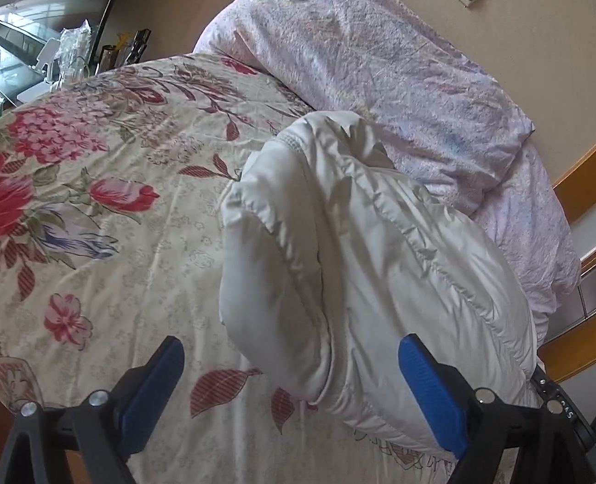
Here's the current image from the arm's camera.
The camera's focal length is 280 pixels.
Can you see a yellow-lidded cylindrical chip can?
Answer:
No
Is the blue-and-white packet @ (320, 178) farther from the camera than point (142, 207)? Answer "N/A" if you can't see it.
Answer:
N/A
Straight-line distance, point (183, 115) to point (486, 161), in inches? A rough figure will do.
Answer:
21 in
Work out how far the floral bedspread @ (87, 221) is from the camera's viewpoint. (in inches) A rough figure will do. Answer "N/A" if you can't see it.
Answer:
5 in
